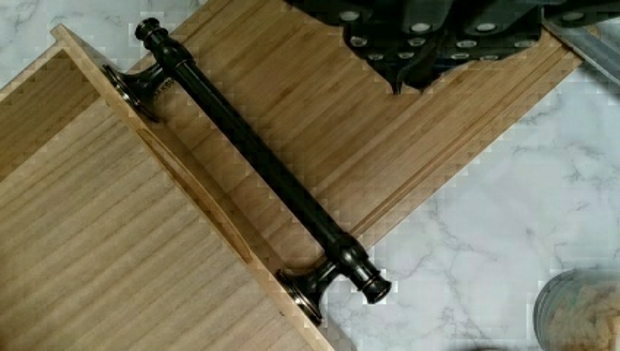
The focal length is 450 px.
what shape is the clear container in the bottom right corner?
round
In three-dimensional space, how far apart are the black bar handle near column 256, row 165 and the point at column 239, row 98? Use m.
0.102m
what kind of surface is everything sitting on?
It's a white surface with grey marble-style veining.
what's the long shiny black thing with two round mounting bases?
a bar handle
